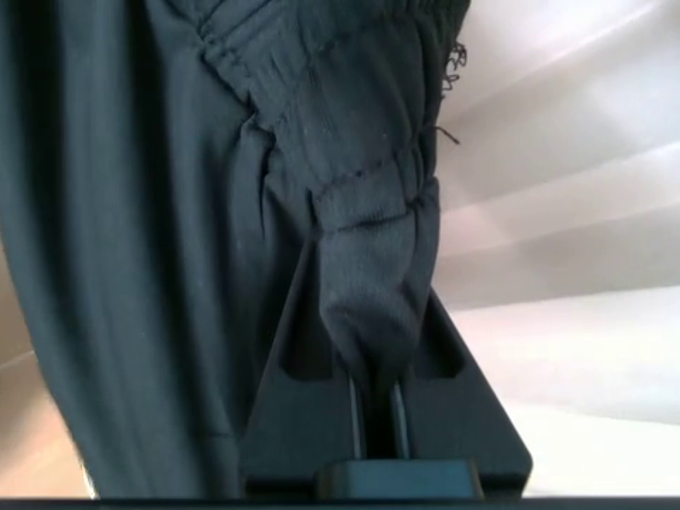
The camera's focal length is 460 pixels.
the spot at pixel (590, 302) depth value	59.6 centimeters
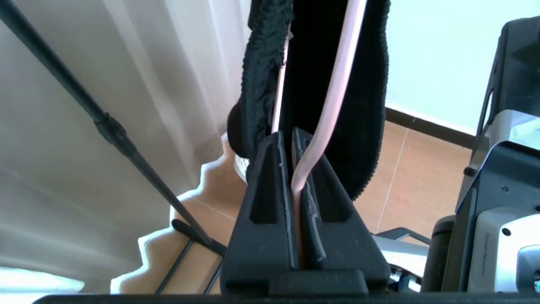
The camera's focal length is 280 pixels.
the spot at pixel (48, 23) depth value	51.0 centimeters
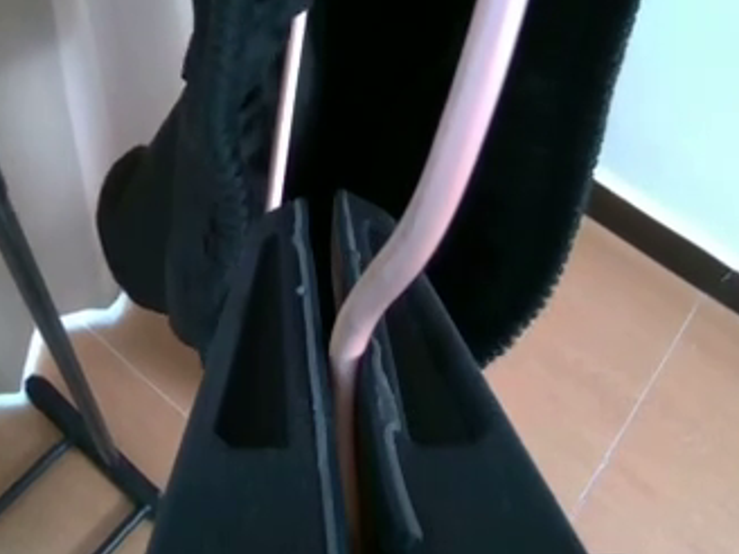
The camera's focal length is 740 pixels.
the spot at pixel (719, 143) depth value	141.0 centimeters
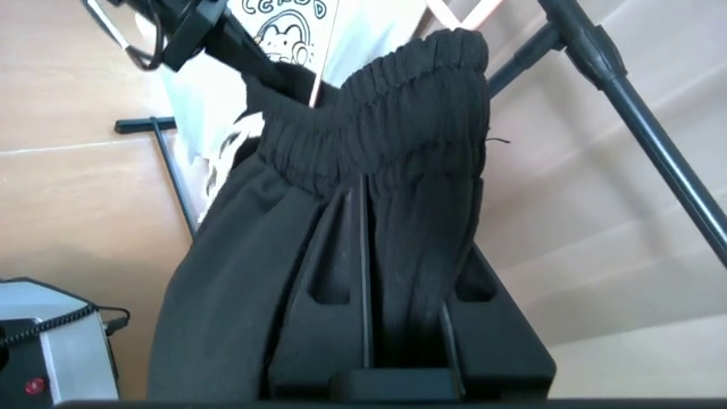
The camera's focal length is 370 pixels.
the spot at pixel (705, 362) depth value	50.5 centimeters
